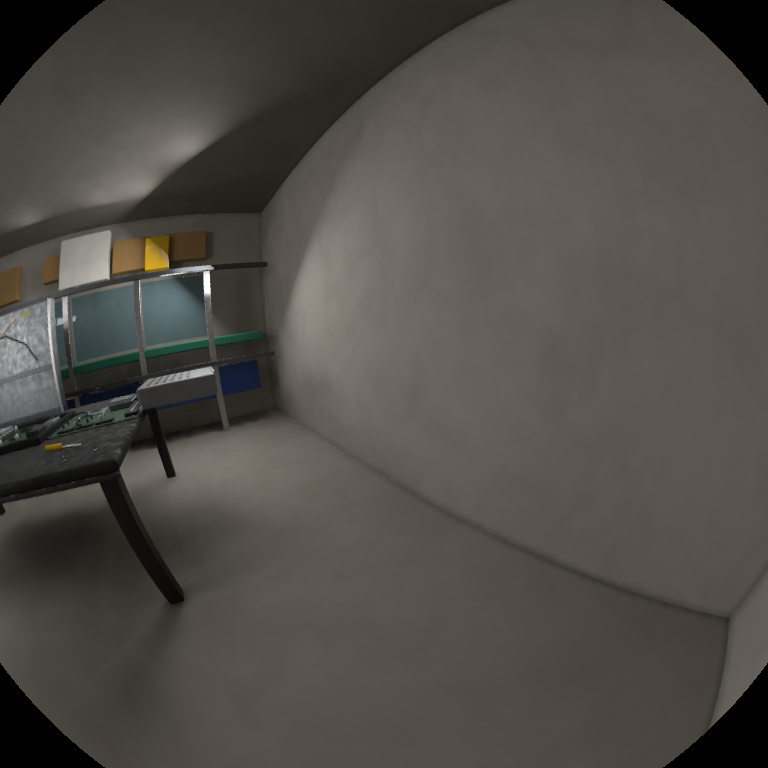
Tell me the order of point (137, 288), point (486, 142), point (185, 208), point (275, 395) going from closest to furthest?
point (486, 142) < point (137, 288) < point (185, 208) < point (275, 395)

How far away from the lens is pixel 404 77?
96.0cm

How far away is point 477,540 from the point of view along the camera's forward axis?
118.5 cm

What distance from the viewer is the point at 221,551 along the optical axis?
112.4 cm

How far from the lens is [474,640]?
26.22 inches

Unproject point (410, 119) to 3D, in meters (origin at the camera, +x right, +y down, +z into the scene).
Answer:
(0.140, -1.396, 1.048)

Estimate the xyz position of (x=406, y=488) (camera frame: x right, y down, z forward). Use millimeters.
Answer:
(140, 652, 1701)

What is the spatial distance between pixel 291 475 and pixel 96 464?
4.773 feet

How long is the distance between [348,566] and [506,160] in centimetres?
181.0

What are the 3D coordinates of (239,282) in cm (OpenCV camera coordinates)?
(-182.8, -128.4, 314.7)

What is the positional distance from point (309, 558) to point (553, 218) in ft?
5.611

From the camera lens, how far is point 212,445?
8.096ft

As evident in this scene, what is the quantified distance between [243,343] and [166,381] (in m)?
2.171

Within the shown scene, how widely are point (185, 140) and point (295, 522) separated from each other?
284.3 centimetres

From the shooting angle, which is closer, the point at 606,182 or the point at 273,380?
the point at 606,182

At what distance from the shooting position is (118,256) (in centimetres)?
201.9

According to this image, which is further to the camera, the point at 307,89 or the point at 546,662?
the point at 307,89

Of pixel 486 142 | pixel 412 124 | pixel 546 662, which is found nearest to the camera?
pixel 546 662

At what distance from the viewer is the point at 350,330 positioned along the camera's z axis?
6.096ft

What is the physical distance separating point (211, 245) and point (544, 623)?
14.219 feet

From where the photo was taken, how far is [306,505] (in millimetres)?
1571

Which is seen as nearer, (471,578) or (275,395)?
(471,578)

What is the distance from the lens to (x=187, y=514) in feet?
4.538
